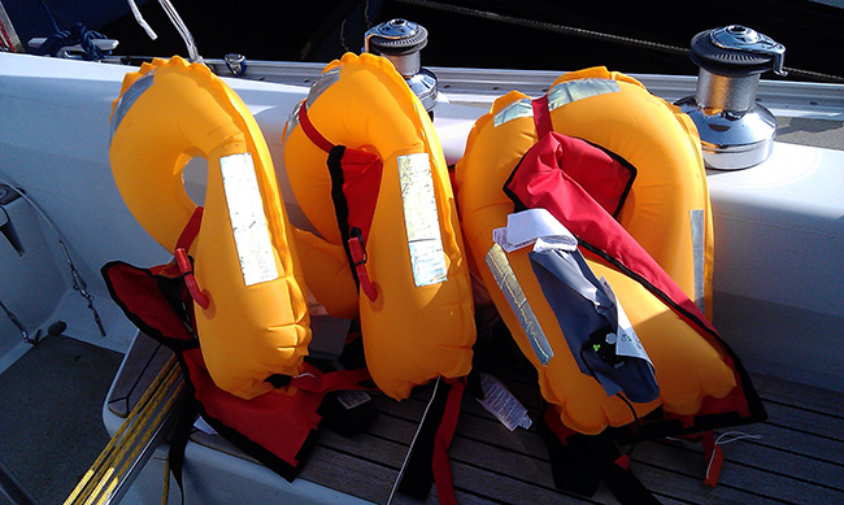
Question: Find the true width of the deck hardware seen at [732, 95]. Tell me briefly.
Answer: Maybe 15 centimetres.

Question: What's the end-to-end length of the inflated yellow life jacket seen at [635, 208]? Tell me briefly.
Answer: About 45 centimetres.

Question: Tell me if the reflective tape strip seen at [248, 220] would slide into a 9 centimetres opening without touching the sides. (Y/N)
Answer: Y

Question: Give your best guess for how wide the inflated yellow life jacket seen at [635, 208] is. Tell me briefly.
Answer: Probably around 31 centimetres.

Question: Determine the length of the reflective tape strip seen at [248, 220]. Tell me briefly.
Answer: About 17 centimetres.

